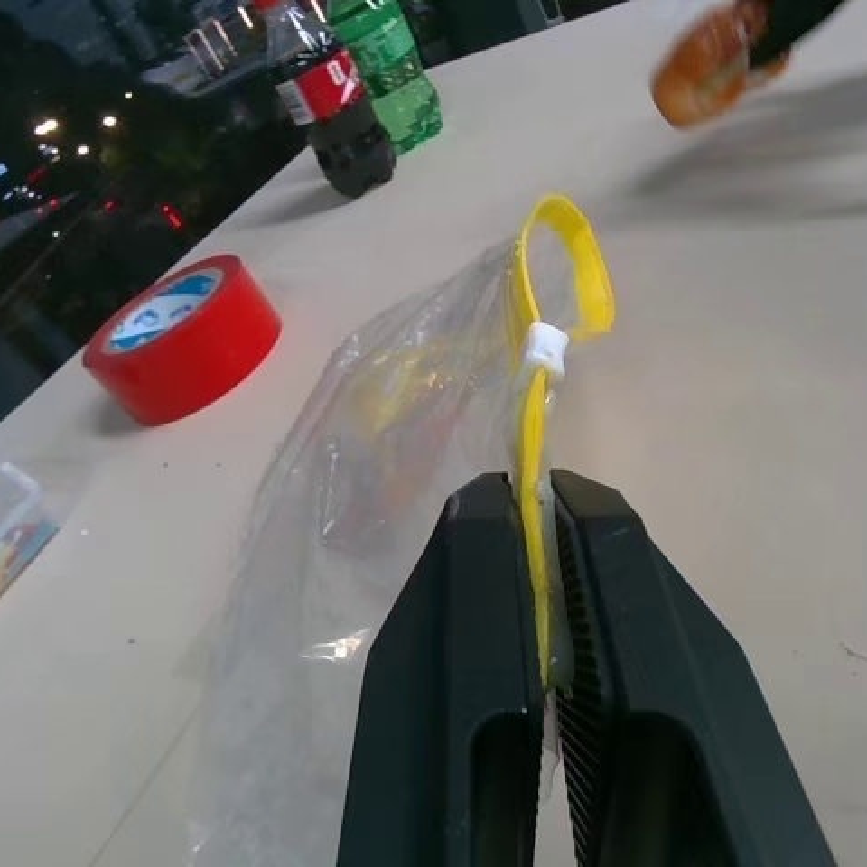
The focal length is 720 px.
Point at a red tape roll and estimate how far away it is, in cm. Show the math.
Pixel: (181, 344)
Opposite edges: (115, 394), (258, 287)
Apparent size = √((258 - 115)² + (394 - 287)²) = 179 px
Actual size ≈ 9.9 cm
Depth = focal length × actual size / apparent size = 720 × 9.9 / 179 = 39.8 cm
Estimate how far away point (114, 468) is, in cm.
38.6
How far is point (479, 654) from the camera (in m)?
0.064
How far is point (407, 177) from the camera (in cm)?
53.1
